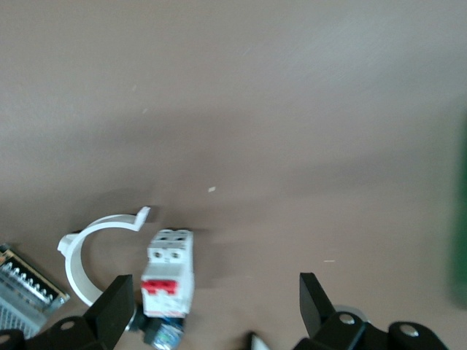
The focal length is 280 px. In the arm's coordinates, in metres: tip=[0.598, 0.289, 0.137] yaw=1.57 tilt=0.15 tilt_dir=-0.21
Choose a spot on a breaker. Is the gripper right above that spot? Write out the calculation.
Breaker: pixel (168, 278)
Going straight down, the gripper lands at: (227, 197)
Offset right in the image: about -0.052 m
Offset up in the image: about -0.056 m
Image right, in the arm's axes = (cos(yaw), sin(yaw)) = (cos(1.57), sin(1.57)) = (0.001, 1.000)
Image up, in the arm's axes = (-sin(yaw), cos(yaw)) = (-1.000, 0.001)
Move = offset right * image right + offset up * image up = -0.052 * (0.001, 1.000) + (-0.056) * (-1.000, 0.001) = (0.056, -0.052) m
Goal = tip + move = (0.598, 0.289) + (0.056, -0.052) = (0.654, 0.237) m
Length of the move = sqrt(0.056^2 + (-0.052)^2) = 0.076 m
Lined up (within 0.02 m)? 0.076 >= 0.02, so no
